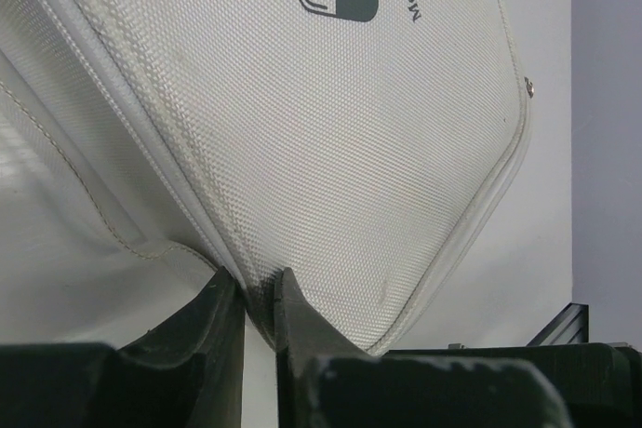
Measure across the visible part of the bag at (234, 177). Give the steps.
True span: about 23.4 cm
Edges: (52, 177), (513, 177)
Apparent span = 513 - 52 = 461 px
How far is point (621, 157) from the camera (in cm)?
54.4
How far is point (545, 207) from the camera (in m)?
0.513
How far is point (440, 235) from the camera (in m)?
0.188
